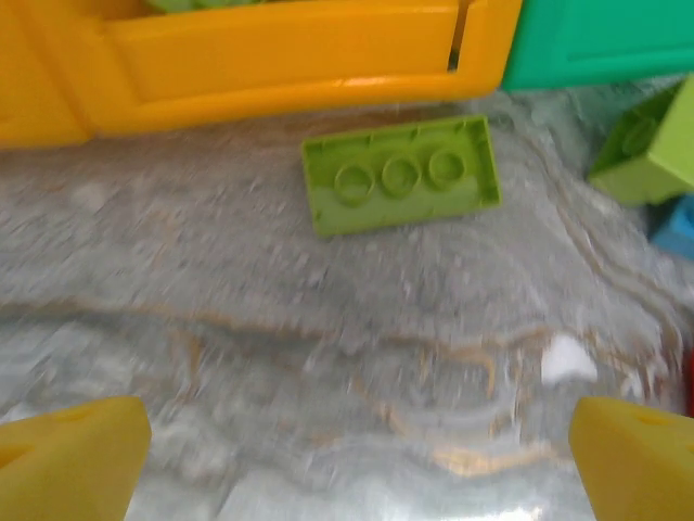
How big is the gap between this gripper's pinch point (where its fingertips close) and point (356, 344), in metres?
0.057

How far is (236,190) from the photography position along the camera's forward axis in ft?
0.491

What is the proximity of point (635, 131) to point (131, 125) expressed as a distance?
0.160 metres

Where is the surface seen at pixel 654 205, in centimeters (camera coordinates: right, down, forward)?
(11.6, -2.1, 16.1)

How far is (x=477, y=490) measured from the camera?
0.149m

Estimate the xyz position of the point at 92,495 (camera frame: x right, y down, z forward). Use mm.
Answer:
(-47, 42, 76)

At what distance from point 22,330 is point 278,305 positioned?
0.086 m

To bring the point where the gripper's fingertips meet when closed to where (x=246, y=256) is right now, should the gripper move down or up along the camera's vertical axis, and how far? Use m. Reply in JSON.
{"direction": "up", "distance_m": 0.037}

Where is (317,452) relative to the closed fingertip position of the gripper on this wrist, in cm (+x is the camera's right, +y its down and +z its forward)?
(-1.3, 3.1, 5.3)

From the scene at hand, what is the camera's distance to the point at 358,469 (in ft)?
0.481

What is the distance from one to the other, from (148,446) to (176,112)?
87 millimetres

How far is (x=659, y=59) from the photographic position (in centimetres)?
12.9

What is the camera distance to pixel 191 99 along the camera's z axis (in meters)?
0.117

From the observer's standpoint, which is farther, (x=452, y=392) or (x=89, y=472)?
(x=452, y=392)

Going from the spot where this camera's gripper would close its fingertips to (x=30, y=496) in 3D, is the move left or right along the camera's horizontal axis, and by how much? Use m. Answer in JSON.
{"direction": "left", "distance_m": 0.049}

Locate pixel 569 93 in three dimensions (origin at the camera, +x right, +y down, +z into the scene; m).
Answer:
(0.083, -0.064, 0.161)

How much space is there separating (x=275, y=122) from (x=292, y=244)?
0.045 m

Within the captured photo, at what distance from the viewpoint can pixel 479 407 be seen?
15.1 cm

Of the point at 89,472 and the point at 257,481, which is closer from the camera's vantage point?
the point at 89,472

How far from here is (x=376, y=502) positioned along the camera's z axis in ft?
0.481

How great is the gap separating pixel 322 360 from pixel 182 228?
0.067 meters

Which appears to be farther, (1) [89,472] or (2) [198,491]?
(2) [198,491]

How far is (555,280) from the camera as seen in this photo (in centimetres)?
15.6

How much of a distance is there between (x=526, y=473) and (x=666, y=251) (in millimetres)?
99

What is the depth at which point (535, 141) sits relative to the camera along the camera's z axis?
0.159 m
